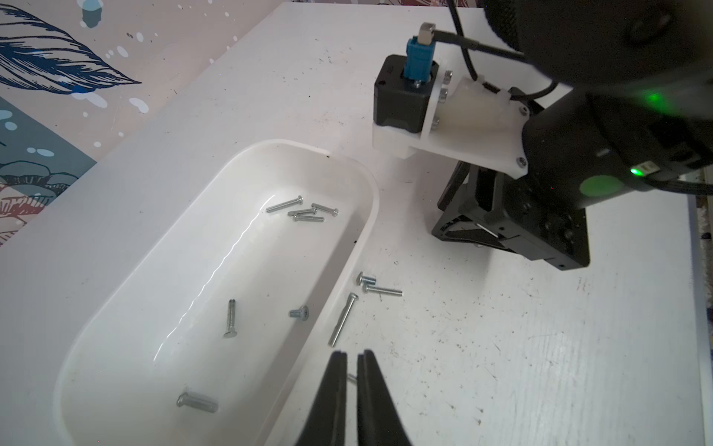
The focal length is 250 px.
### Estimate, in the real 3D scene, the distance from the shallow white plastic storage box seen at [287, 143] to the point at [89, 70]. Reply in plain English.
roughly 39.7 cm

### the depth at the shallow white plastic storage box seen at [287, 143]? Reply in plain English.
24.8 cm, roughly.

### If I'm looking through this camera, how far away is the point at [322, 31]? Reply in plain English.
I'd estimate 51.2 cm.

### In this picture, how far from the camera is the point at [228, 351]? Reply in plain English.
The depth is 22.1 cm.

